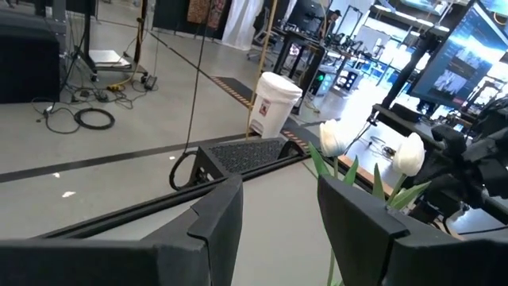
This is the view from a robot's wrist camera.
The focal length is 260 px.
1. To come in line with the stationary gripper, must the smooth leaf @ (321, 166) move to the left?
yep
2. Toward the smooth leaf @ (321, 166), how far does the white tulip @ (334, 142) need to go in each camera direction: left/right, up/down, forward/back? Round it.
left: 1 inch, down: 1 inch and forward: 0 inches
